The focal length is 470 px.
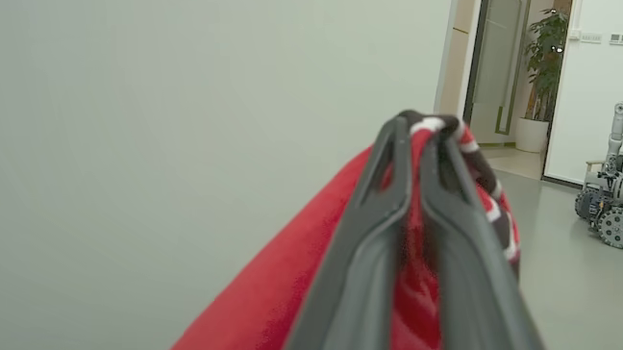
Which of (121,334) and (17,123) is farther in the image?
(121,334)

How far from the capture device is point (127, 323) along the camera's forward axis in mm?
763

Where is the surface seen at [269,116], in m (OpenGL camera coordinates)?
(-0.069, 0.101, -0.824)

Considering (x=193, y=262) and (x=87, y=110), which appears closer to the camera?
(x=87, y=110)

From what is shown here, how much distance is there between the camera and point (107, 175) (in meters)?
0.683

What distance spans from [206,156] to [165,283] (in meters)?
0.200

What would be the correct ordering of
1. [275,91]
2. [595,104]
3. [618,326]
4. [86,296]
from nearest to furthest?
[86,296]
[275,91]
[618,326]
[595,104]

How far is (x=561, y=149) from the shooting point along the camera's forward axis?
3555mm

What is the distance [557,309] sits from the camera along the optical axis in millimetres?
1717

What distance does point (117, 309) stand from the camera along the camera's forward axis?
74.7cm

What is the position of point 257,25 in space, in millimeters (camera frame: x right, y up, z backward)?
(-87, 241, -757)

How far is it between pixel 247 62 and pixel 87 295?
396 millimetres

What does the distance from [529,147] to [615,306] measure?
2862 millimetres

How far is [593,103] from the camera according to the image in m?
3.316

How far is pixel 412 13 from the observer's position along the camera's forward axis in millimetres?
998

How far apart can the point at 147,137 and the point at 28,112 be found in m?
0.145

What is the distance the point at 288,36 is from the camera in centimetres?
80.1

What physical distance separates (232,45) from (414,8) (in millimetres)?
467

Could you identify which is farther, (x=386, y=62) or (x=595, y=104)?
(x=595, y=104)

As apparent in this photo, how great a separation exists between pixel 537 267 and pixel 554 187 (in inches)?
69.20

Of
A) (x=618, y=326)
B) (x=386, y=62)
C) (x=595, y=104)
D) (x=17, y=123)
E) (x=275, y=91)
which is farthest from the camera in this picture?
(x=595, y=104)

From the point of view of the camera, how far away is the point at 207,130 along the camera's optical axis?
75.5 cm

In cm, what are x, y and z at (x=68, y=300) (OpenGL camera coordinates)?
(-31.3, -16.1, -69.9)
